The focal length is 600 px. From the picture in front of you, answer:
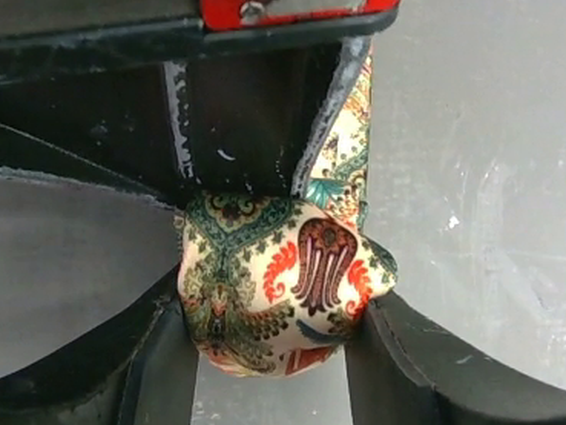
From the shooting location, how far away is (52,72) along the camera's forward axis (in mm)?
58

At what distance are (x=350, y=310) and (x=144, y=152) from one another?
0.049 metres

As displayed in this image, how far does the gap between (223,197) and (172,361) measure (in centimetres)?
3.3

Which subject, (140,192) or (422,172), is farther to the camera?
(422,172)

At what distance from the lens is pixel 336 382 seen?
0.167 m

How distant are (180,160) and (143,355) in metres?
0.037

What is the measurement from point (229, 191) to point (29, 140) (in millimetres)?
41

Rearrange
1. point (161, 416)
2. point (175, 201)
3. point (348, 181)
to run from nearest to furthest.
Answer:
point (161, 416) → point (175, 201) → point (348, 181)

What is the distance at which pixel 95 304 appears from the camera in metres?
0.149

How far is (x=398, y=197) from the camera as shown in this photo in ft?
0.522

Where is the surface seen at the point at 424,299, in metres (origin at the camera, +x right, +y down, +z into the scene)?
(0.039, 0.024, 0.167)

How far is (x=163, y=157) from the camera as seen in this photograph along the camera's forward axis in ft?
0.354

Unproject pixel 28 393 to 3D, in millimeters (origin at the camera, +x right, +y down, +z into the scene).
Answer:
(-30, 21, 70)

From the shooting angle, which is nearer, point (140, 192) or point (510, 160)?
point (140, 192)

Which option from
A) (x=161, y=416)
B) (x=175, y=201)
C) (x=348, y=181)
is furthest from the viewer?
(x=348, y=181)

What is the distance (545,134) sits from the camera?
164 mm

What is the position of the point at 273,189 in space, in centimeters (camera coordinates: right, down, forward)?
(-0.2, -0.5, 12.1)

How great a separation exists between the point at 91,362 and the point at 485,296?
0.120 meters

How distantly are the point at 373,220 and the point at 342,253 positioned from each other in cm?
4.5

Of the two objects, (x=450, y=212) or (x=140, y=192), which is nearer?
(x=140, y=192)

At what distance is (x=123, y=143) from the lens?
4.05 inches

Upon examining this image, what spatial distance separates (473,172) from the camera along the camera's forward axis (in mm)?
162

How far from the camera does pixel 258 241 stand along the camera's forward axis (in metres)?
0.115
